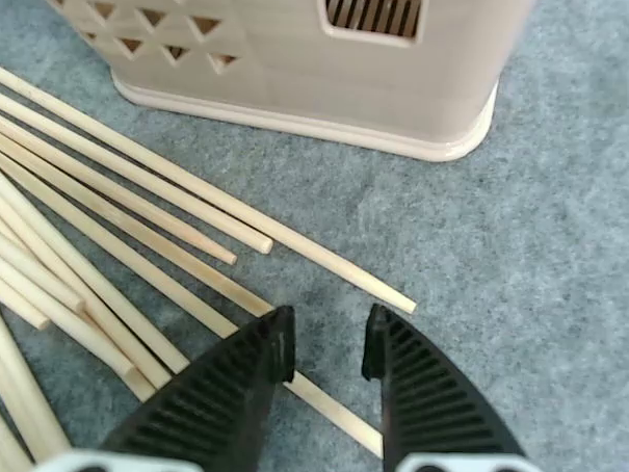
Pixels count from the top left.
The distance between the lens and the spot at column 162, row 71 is 15.9 cm.
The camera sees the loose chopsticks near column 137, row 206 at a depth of 16.6 cm.
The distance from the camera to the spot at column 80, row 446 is 14.8 cm.
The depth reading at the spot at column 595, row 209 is 15.1 cm.
